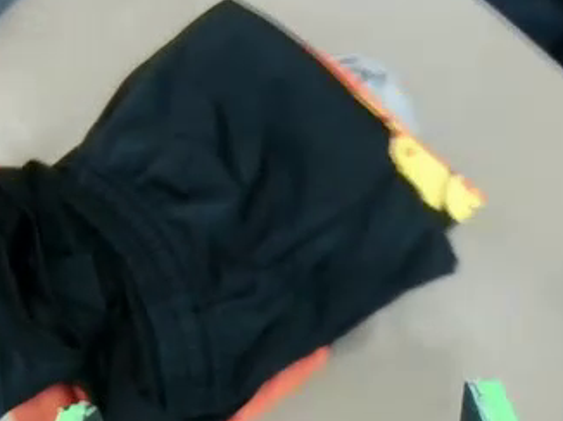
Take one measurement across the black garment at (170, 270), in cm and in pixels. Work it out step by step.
True span ~ 16.8 cm
Edges: (85, 141), (252, 394)
Apparent span = sqrt((252 - 85)**2 + (394 - 141)**2) = 303 px
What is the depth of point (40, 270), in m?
0.324
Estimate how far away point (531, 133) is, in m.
0.428
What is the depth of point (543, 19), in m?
0.595
